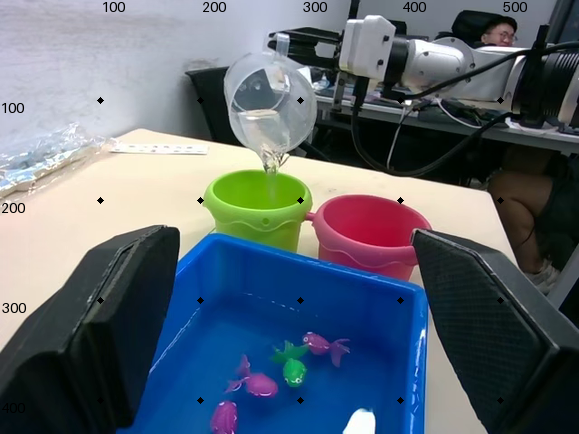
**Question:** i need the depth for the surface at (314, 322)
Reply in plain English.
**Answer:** The distance from the camera to the surface at (314, 322) comes out to 12.4in.

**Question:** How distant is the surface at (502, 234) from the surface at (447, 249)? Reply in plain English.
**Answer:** Taking depth into account, the surface at (447, 249) and the surface at (502, 234) are 20.0in apart.

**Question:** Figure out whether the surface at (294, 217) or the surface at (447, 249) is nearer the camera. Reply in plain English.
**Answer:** Of the surface at (447, 249) and the surface at (294, 217), nearest the camera position is the surface at (447, 249).

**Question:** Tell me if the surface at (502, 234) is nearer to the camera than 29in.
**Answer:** yes

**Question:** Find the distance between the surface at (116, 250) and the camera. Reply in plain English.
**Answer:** The camera sees the surface at (116, 250) at a depth of 2.8in.

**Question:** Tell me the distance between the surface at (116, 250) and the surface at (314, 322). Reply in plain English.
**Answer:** The distance from the surface at (116, 250) to the surface at (314, 322) is 10.4in.

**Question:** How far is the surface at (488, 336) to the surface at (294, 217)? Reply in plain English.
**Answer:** The distance of the surface at (488, 336) from the surface at (294, 217) is about 11.5in.

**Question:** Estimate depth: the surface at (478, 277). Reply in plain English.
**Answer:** The distance between the lens and the surface at (478, 277) is 2.7in.

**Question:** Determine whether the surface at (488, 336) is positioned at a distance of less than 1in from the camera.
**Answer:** no

